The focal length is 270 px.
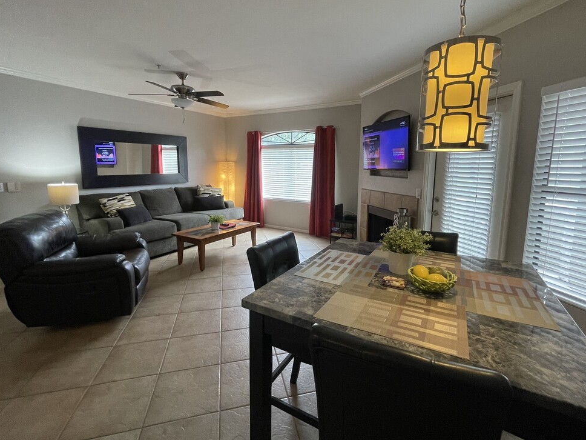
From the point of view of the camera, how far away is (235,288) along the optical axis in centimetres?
320

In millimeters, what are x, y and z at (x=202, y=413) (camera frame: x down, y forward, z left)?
(1116, 1633, 522)

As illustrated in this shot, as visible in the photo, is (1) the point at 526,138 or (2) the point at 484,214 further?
(2) the point at 484,214

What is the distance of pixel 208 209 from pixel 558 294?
16.4 feet

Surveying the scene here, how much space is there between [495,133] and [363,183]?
2.34 metres

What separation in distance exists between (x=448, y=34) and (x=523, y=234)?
6.03 feet

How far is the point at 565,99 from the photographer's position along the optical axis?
1.70m

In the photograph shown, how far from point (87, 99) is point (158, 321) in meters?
3.67

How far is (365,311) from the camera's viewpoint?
1.07 m

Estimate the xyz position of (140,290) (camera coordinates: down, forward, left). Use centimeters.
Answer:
(67, 270, 148)

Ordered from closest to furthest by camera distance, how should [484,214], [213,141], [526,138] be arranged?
[526,138] < [484,214] < [213,141]

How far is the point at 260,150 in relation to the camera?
5897 mm

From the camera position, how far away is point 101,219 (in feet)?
12.6

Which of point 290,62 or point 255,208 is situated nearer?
point 290,62

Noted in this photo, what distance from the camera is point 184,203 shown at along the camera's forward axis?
17.3ft

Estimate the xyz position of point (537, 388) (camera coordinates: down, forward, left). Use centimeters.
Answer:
(44, 71, -64)

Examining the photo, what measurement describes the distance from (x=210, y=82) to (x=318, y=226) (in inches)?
125

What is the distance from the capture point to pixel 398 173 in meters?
3.57

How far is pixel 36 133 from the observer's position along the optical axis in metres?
3.62

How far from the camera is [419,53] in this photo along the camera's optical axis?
270cm

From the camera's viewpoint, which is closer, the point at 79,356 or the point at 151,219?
the point at 79,356

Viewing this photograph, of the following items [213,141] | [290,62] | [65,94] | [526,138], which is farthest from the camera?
[213,141]

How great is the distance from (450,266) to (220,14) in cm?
243
